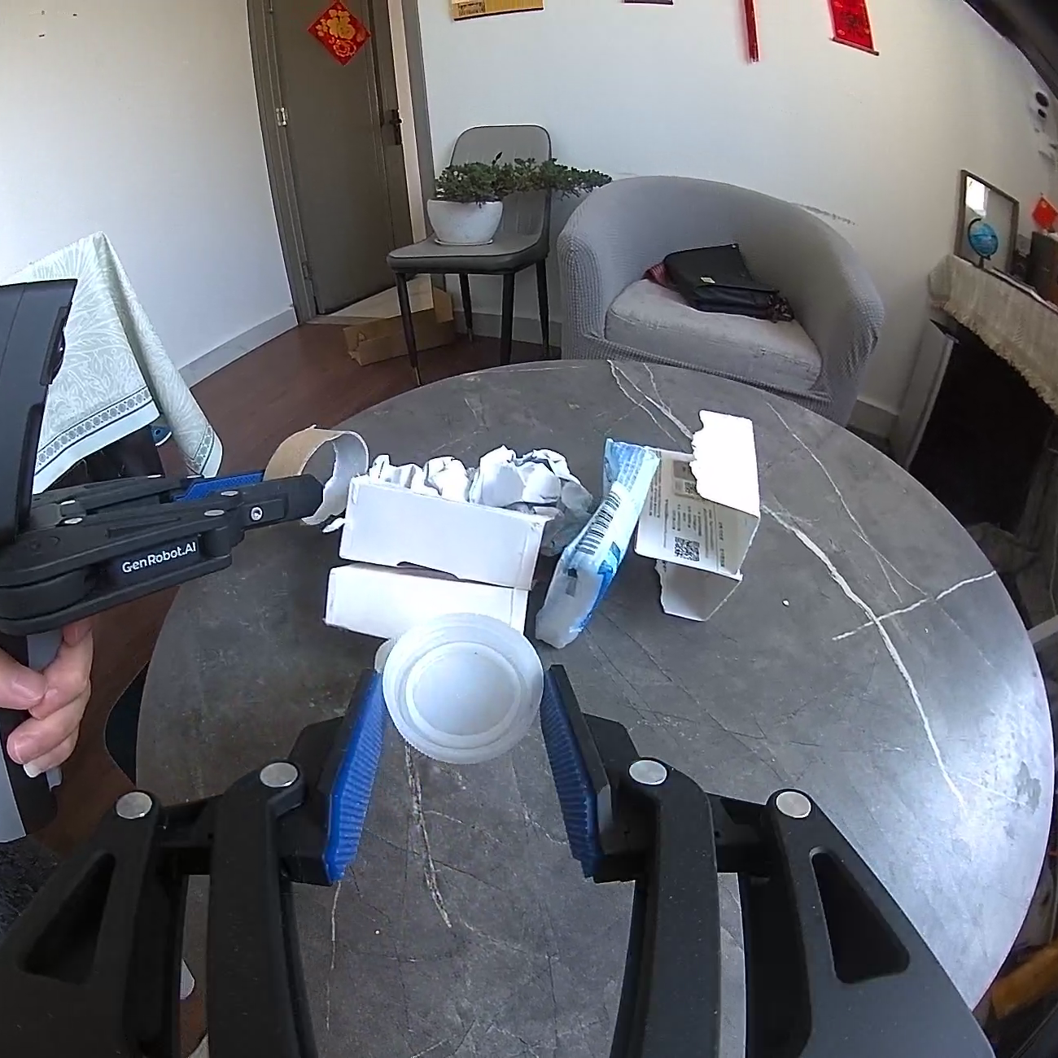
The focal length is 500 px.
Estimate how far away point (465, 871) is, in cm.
13.1
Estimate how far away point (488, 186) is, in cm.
102.8
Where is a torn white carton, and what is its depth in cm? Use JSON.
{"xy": [708, 522], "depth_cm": 18.9}
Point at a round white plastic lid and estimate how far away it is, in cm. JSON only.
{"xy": [464, 688], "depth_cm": 11.5}
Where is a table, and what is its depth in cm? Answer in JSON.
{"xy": [789, 733], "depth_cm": 14.9}
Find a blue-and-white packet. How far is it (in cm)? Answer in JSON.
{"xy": [594, 554], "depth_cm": 15.1}
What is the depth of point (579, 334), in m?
1.00
